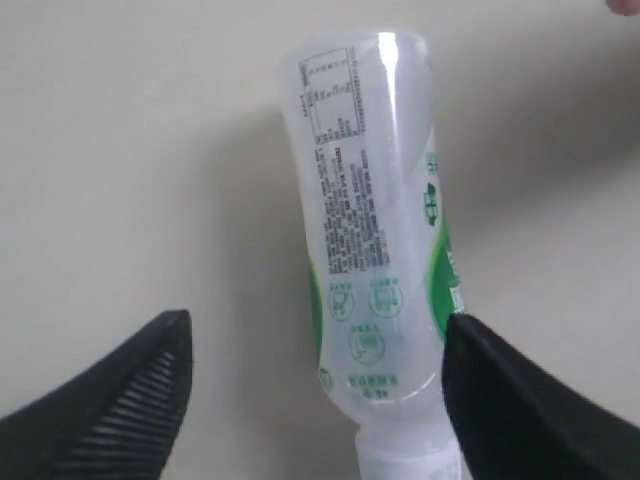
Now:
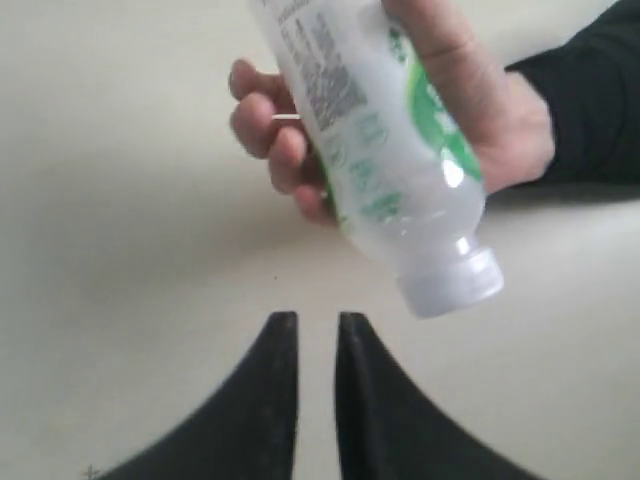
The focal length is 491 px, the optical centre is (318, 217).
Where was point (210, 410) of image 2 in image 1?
on the gripper
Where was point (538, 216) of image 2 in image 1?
out of view
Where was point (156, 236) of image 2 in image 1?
[524, 234]
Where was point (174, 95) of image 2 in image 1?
[478, 37]
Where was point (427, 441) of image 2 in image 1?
on the gripper
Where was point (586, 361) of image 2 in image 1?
out of view
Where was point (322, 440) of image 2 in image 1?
out of view
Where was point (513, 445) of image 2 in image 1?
out of view
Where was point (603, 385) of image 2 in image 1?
out of view
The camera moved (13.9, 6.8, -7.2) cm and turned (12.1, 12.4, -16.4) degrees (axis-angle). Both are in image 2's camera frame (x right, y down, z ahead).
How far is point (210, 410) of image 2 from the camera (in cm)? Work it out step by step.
In image 1: it moves with the camera, so can't triangulate
Estimated depth ≈ 7.5 cm
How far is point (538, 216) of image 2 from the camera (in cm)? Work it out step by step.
In image 1: out of view, so can't triangulate
Estimated depth ≈ 35.6 cm
